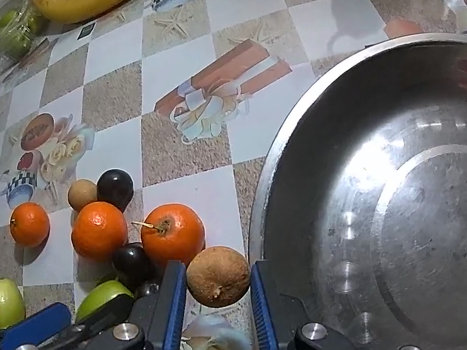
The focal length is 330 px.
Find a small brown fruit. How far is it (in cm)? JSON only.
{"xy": [217, 273], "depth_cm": 12.3}
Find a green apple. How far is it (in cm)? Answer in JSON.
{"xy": [4, 309], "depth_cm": 20.7}
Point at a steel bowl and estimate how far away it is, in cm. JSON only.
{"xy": [439, 201], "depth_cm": 15.1}
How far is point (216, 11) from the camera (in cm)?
25.7
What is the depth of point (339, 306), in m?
0.155
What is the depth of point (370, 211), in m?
0.166
